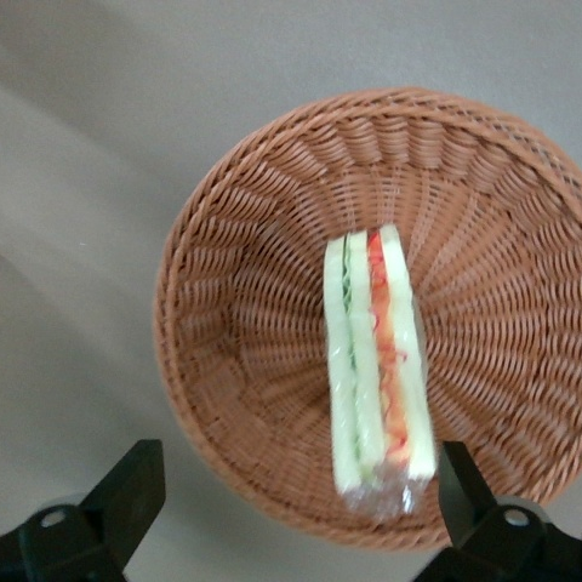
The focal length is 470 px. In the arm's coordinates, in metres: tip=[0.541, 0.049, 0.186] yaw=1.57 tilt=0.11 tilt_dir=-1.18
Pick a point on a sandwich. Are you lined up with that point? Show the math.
Sandwich: pixel (377, 364)
Spot straight below the gripper: (334, 358)
Error right in the picture: about 0.023 m
Error up in the picture: about 0.000 m
Picture right, in the arm's axes = (cos(yaw), sin(yaw)) = (cos(1.57), sin(1.57)) = (0.001, 1.000)
Picture up, in the arm's axes = (-sin(yaw), cos(yaw)) = (-1.000, 0.001)
Move = error right * picture right + error up * picture up = 0.023 * (0.001, 1.000) + 0.000 * (-1.000, 0.001) = (0.000, 0.023) m
Goal = tip + move = (0.541, 0.049) + (0.000, 0.023) = (0.541, 0.072) m
Distance to move = sqrt(0.000^2 + 0.023^2) = 0.023 m
Lined up (within 0.02 m)? 0.023 >= 0.02, so no
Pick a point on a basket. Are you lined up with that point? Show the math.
Basket: pixel (254, 217)
Spot straight below the gripper: (334, 358)
Error right in the picture: about -0.060 m
Error up in the picture: about 0.073 m
Picture right, in the arm's axes = (cos(yaw), sin(yaw)) = (cos(1.57), sin(1.57)) = (0.001, 1.000)
Picture up, in the arm's axes = (-sin(yaw), cos(yaw)) = (-1.000, 0.001)
Move = error right * picture right + error up * picture up = -0.060 * (0.001, 1.000) + 0.073 * (-1.000, 0.001) = (-0.073, -0.060) m
Goal = tip + move = (0.541, 0.049) + (-0.073, -0.060) = (0.468, -0.011) m
Distance to move = sqrt((-0.073)^2 + (-0.060)^2) = 0.094 m
Lined up (within 0.02 m)? 0.094 >= 0.02, so no
